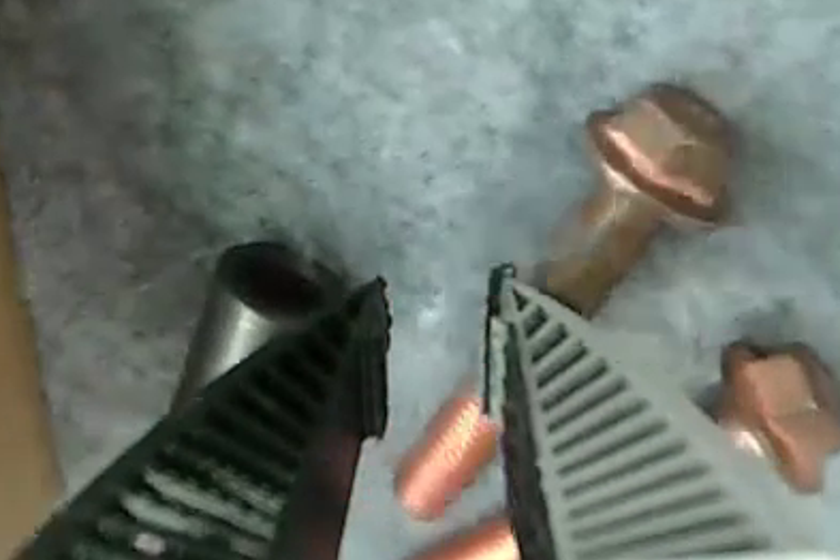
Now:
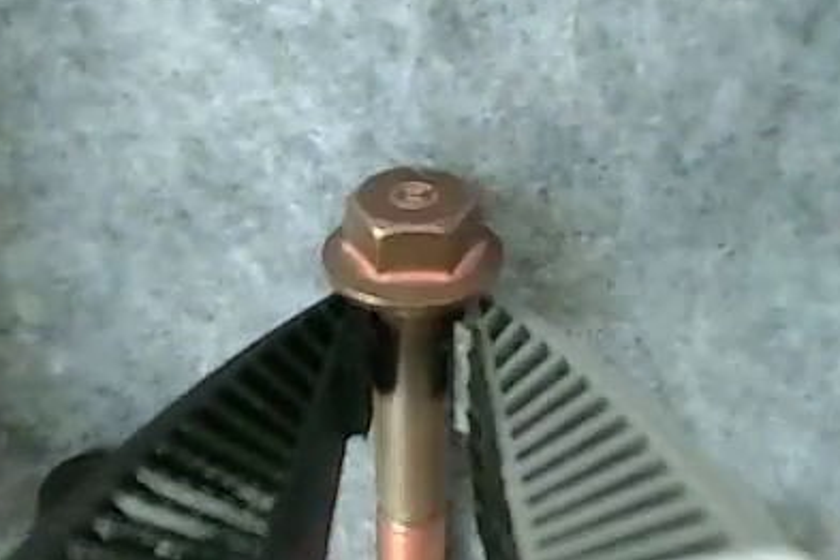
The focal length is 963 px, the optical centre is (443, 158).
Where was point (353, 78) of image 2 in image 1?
out of view
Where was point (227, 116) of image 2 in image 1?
out of view
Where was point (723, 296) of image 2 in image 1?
out of view
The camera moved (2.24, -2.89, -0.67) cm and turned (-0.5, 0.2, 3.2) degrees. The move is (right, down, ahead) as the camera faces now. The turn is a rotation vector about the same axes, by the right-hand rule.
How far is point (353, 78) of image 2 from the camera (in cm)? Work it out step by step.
Same point in image 1: out of view, so can't triangulate
Estimated depth ≈ 11.2 cm
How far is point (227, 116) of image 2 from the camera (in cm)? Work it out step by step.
Same point in image 1: out of view, so can't triangulate
Estimated depth ≈ 11.5 cm
